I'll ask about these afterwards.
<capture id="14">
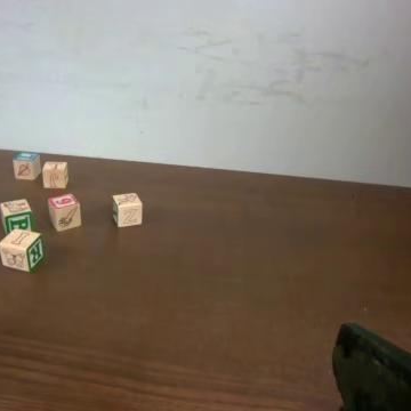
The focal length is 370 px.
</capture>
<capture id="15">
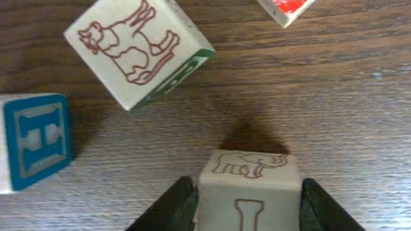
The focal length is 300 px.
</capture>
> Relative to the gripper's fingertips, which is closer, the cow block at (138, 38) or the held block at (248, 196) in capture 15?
held block
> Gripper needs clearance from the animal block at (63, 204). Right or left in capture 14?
right
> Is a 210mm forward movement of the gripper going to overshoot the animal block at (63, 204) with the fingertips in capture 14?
No.
